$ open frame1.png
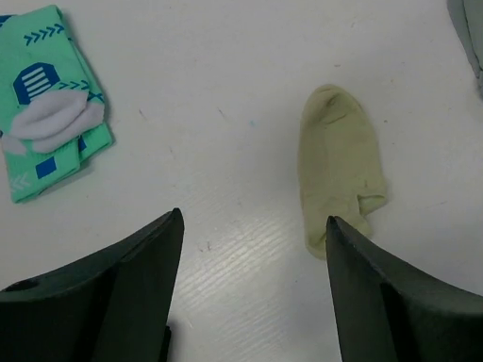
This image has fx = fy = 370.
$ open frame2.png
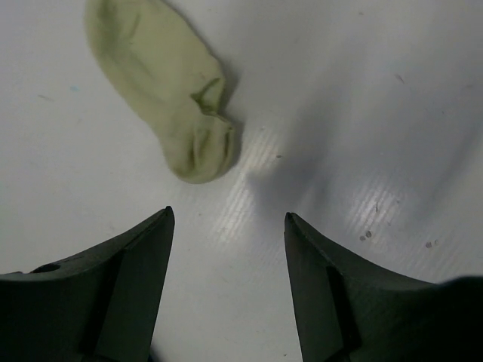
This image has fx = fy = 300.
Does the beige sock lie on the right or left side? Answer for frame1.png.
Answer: right
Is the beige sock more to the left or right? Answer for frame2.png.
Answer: left
